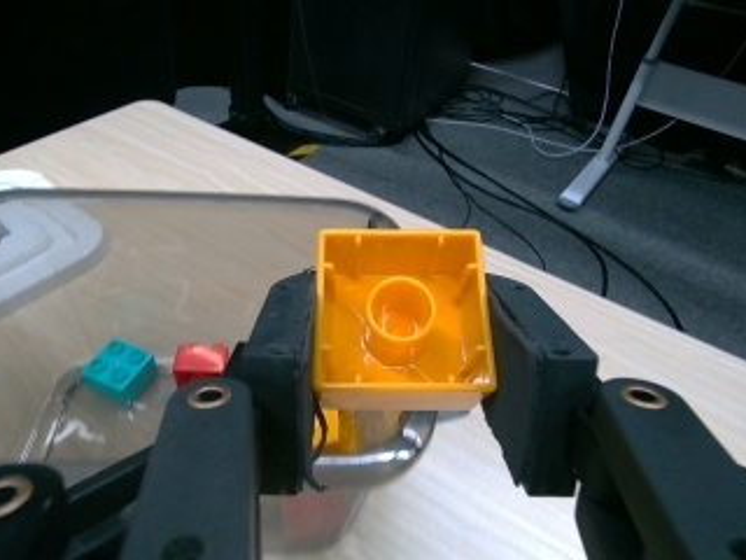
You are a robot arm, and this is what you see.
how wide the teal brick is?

Somewhere near 0.038m.

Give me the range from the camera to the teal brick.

Looks like 0.317m.

